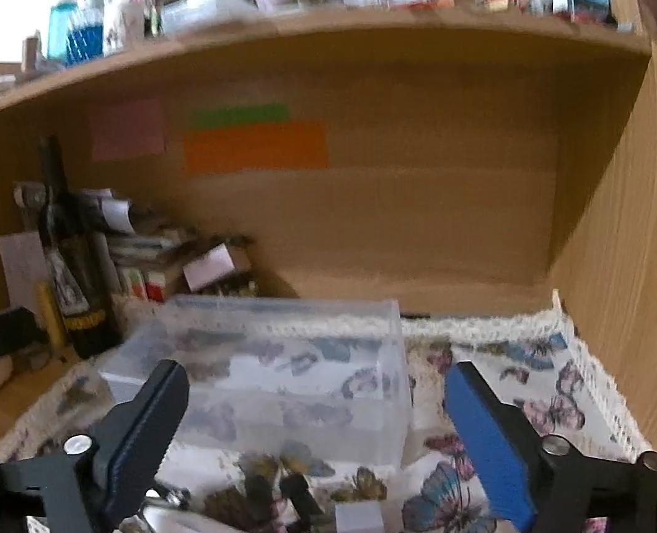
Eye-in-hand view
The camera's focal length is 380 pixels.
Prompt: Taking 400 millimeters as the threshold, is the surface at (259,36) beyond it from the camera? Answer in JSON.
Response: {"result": false}

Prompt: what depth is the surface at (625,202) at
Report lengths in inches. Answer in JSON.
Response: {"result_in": 11.0}

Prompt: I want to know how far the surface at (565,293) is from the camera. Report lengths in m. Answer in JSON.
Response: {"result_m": 0.417}

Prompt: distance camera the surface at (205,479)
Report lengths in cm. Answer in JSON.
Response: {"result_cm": 26.1}

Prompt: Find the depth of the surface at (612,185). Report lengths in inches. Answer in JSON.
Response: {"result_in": 11.9}

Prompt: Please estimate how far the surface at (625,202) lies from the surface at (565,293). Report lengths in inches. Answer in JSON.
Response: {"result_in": 6.6}

